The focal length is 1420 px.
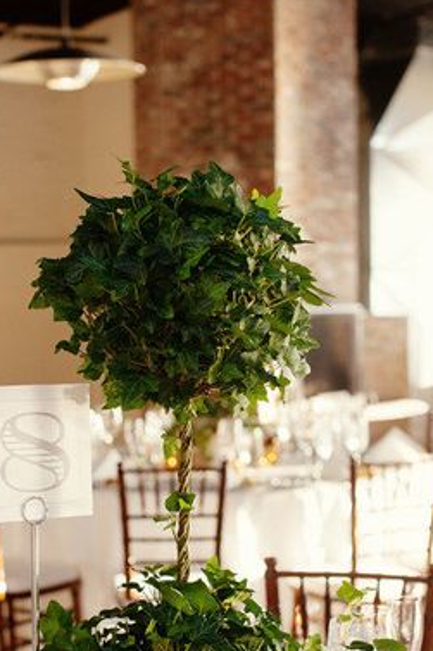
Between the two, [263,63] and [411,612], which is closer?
[411,612]

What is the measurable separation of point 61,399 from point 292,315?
495 millimetres

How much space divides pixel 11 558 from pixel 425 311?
7433 mm

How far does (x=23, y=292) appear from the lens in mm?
14362

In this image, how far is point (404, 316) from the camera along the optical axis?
12.3 m

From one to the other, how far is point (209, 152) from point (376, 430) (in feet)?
9.50

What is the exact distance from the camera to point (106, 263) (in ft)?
6.40

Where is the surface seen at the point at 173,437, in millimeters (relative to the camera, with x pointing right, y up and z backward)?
(-64, -167, -2112)

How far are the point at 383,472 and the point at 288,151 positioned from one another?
5.68 meters

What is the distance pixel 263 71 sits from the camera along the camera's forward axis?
10.7 metres

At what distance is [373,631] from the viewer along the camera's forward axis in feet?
8.15

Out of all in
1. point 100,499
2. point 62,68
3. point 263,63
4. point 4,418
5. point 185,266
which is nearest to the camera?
point 185,266

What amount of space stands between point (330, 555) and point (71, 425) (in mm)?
3669

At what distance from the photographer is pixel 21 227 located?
14068 millimetres

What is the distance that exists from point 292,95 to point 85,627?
9.16 metres

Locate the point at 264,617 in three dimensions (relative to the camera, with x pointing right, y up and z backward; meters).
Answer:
(0.07, -0.43, -2.07)

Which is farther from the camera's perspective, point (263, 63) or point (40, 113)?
point (40, 113)

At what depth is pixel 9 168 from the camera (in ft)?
45.8

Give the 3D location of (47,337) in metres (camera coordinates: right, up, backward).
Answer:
(-1.71, -0.12, -14.34)

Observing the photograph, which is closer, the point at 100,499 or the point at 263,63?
the point at 100,499

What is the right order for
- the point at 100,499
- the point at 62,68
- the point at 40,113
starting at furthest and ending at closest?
the point at 40,113 → the point at 62,68 → the point at 100,499

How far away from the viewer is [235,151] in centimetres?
1090

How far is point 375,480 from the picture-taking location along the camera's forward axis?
5547 millimetres
